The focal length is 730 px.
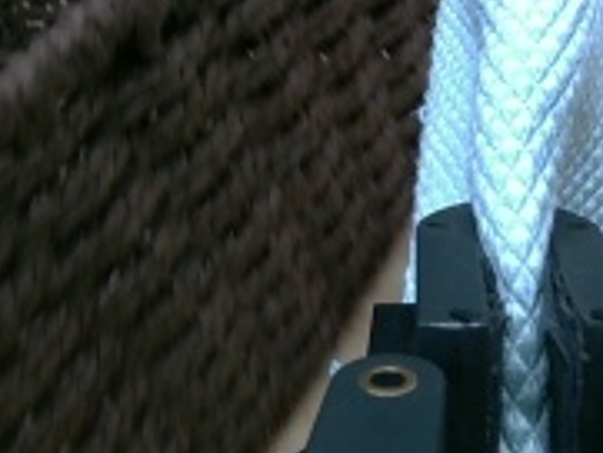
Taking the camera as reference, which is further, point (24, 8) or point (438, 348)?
point (24, 8)

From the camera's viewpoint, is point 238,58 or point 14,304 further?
point 238,58

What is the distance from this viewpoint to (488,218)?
0.302 ft

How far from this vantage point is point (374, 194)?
21.3cm

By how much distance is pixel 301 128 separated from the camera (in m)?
0.174

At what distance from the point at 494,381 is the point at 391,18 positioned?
13.7cm

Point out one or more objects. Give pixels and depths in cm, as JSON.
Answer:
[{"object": "cloth", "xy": [551, 4], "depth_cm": 9.0}, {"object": "basket", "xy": [68, 154], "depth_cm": 12.4}]

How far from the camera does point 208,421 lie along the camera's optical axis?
0.173 m

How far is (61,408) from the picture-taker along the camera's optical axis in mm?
137

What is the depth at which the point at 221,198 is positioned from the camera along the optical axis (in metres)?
0.157

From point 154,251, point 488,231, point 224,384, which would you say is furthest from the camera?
point 224,384

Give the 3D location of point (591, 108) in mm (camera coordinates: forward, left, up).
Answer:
(106, -45, 18)

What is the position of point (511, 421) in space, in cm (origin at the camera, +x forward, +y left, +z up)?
(8.2, -2.4, -2.3)

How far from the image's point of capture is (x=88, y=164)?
128 mm

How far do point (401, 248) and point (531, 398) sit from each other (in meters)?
0.150

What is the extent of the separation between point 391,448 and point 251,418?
5.21 inches

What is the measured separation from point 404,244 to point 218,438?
88mm

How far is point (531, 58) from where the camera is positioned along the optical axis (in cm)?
9.1
